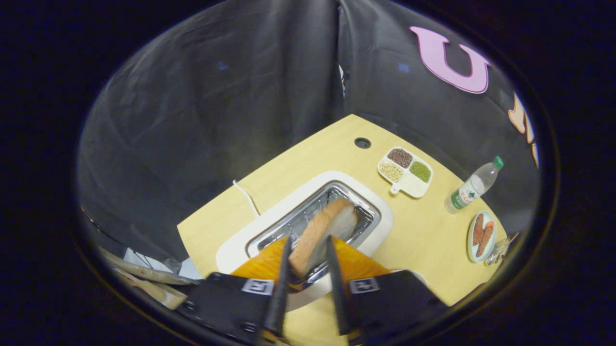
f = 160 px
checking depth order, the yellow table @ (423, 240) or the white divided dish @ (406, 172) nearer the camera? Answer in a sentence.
Between the yellow table @ (423, 240) and the white divided dish @ (406, 172), the lens is nearest to the yellow table.
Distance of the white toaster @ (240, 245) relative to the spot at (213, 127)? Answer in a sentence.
The vector from the spot at (213, 127) to the white toaster @ (240, 245) has a length of 20.5 inches.
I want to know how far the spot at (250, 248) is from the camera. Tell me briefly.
The spot at (250, 248) is at a depth of 5.7 inches.
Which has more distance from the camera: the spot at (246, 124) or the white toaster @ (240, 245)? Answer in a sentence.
Between the white toaster @ (240, 245) and the spot at (246, 124), the object deeper in the scene is the spot at (246, 124).
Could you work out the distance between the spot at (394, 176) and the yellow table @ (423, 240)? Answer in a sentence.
The Euclidean distance from the spot at (394, 176) to the yellow table @ (423, 240) measures 7.9 inches.
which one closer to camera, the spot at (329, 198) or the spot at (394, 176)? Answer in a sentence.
Between the spot at (329, 198) and the spot at (394, 176), the one more in the foreground is the spot at (329, 198).
